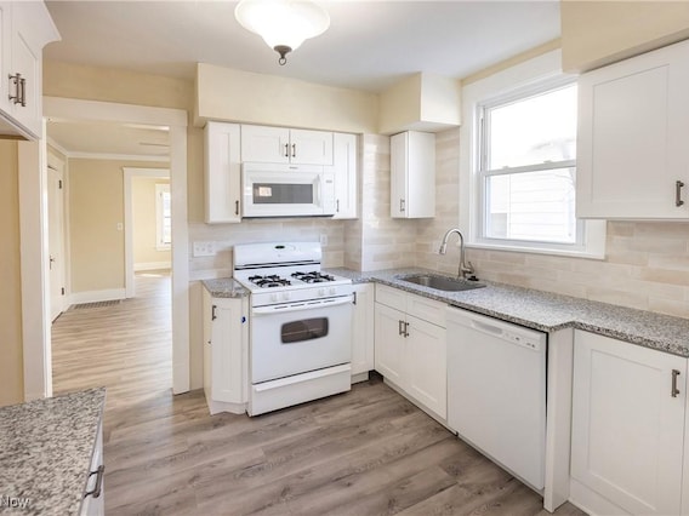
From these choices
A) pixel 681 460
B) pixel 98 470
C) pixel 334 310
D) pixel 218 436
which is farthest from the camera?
pixel 334 310

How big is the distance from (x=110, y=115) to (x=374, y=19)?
201cm

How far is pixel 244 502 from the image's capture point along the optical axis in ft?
6.60

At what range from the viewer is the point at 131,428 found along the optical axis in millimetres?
2715

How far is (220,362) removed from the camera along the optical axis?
284 centimetres

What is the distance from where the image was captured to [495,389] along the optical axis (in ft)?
7.11

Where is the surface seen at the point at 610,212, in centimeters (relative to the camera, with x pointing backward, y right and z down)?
(-194, 130, -22)

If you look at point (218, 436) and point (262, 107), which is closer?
point (218, 436)

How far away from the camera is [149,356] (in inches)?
161

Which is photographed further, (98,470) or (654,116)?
(654,116)

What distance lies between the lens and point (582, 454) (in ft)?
6.24

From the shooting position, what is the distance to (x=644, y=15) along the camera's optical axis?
1.71 m

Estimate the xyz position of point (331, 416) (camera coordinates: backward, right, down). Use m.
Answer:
(-2.85, -0.09, 1.12)

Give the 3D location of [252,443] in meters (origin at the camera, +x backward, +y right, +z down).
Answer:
(-2.52, -0.57, 1.16)

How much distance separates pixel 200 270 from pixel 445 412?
2146mm

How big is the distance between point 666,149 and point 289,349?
95.7 inches

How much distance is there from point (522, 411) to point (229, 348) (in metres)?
1.90

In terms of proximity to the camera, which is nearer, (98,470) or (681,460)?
(98,470)

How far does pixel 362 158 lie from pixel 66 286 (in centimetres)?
528

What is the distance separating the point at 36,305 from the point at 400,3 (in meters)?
2.79

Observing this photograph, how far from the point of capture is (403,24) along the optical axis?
2318 millimetres

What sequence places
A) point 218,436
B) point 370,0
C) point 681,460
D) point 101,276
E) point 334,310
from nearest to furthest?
1. point 681,460
2. point 370,0
3. point 218,436
4. point 334,310
5. point 101,276

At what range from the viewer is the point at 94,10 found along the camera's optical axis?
84.9 inches
